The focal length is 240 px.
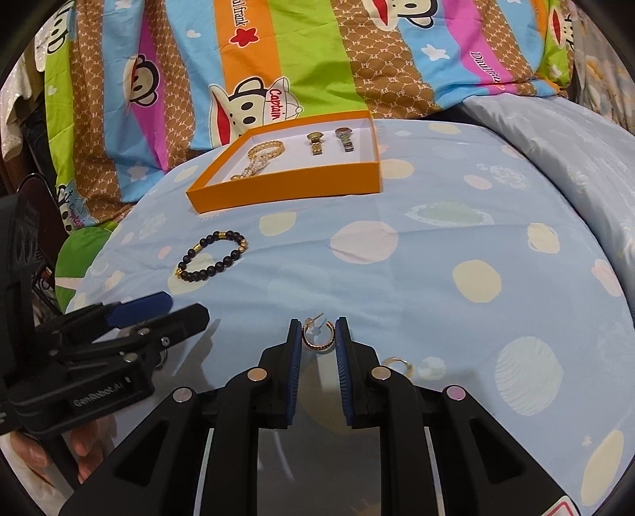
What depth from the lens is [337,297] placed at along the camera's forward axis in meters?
0.15

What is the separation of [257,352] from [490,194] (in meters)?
0.24

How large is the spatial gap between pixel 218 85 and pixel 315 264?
0.51 metres

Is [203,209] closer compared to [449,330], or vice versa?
[449,330]

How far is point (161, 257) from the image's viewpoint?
0.23 meters

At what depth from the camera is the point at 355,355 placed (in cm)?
9.0

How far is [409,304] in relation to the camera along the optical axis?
137 mm

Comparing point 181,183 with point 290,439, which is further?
point 181,183

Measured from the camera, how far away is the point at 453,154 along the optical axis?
24.2 cm

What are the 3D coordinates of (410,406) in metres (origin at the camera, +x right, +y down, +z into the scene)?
(0.027, 0.041, 0.061)

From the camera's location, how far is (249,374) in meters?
0.08

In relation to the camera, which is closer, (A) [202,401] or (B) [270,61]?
(A) [202,401]

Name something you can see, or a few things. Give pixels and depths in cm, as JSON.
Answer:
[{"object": "orange box", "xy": [285, 184], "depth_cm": 22.0}]

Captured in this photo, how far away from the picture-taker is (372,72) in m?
0.39

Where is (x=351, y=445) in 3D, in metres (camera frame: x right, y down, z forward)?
(0.015, 0.084, 0.093)

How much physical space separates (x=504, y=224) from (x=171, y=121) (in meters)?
0.74

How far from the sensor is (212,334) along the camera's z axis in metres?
0.15

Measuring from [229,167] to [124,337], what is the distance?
294 millimetres
